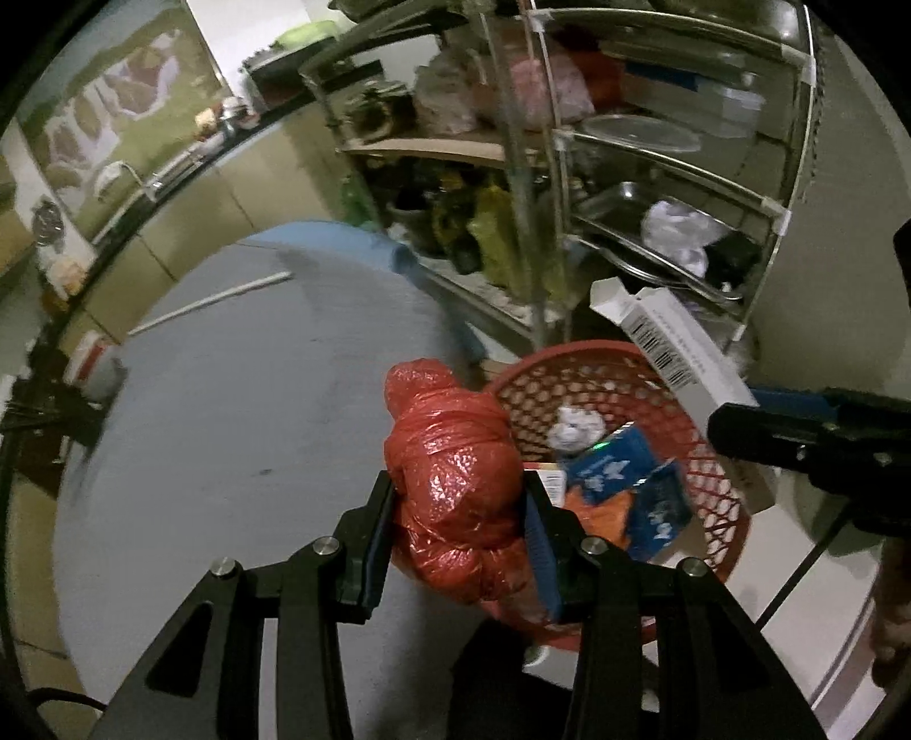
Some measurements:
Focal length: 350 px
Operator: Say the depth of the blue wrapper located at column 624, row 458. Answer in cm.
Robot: The distance between the lens and the blue wrapper located at column 624, row 458 is 28.8cm.
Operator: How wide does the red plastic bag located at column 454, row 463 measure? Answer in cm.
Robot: Width-wise, the red plastic bag located at column 454, row 463 comes in at 3.7cm.
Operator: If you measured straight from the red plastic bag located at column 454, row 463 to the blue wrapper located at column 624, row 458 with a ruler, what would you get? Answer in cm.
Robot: The distance separating the red plastic bag located at column 454, row 463 and the blue wrapper located at column 624, row 458 is roughly 25.2cm.
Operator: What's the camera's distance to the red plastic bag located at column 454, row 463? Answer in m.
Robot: From where the picture was taken, the red plastic bag located at column 454, row 463 is about 0.094m away.
